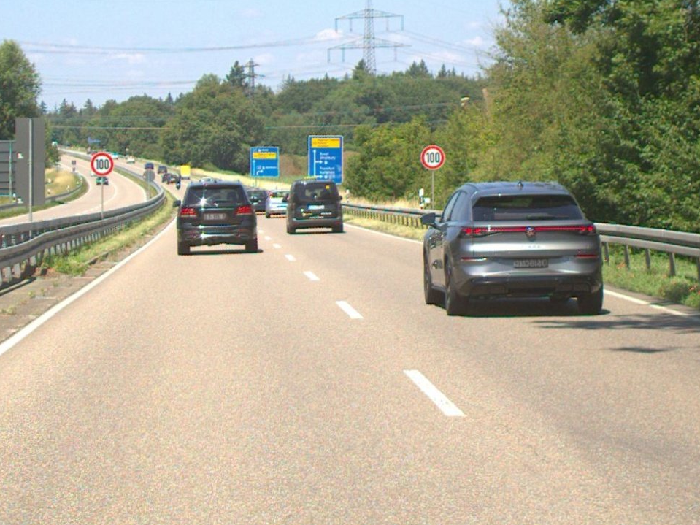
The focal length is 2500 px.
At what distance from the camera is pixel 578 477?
13.1 meters

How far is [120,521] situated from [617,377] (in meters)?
8.92

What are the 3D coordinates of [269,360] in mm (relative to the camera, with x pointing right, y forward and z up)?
(-696, 21702, -843)

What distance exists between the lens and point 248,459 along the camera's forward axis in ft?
46.0

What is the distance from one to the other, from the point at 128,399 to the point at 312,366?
11.2 feet

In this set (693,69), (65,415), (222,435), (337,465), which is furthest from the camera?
(693,69)

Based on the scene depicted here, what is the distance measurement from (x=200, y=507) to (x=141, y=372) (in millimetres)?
8660

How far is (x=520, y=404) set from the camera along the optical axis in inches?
689

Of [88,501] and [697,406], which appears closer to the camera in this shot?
[88,501]

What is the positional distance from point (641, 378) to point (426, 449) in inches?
216

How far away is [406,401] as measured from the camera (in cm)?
1769

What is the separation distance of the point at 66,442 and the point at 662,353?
8.63 m

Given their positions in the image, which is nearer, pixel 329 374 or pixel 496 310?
pixel 329 374

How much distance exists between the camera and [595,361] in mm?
21512

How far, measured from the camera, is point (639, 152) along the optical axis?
193ft

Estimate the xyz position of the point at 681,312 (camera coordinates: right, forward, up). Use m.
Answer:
(3.75, 28.53, -0.56)

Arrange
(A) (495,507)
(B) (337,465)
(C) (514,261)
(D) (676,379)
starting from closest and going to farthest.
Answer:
(A) (495,507) < (B) (337,465) < (D) (676,379) < (C) (514,261)

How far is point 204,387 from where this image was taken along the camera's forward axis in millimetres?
18962

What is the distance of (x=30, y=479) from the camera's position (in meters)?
13.1

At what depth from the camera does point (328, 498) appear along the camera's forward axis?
40.4ft

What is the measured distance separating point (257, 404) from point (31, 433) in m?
2.43

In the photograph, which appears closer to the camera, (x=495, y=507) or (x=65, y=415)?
(x=495, y=507)

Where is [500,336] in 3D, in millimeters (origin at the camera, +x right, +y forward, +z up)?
(1490, 24889, -721)
